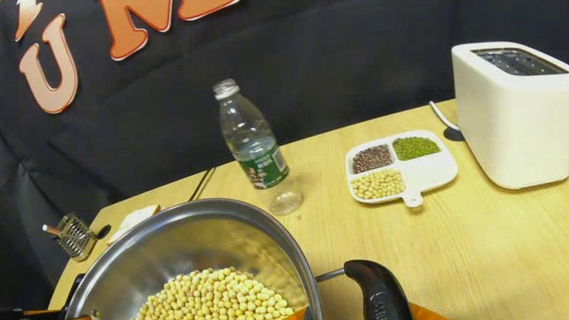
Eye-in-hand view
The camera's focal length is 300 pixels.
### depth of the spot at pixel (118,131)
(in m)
approx. 0.724 metres

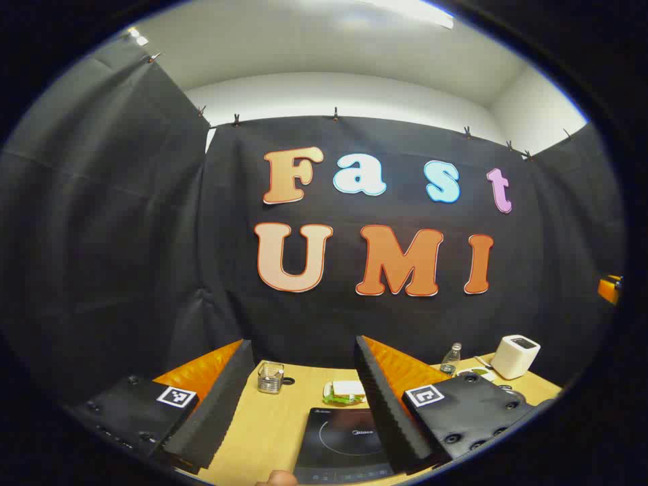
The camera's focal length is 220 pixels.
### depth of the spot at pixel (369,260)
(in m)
approx. 0.843 metres

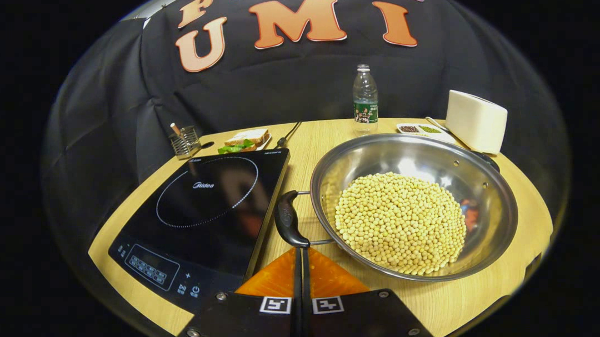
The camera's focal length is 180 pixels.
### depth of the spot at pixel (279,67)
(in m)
approx. 0.601 metres

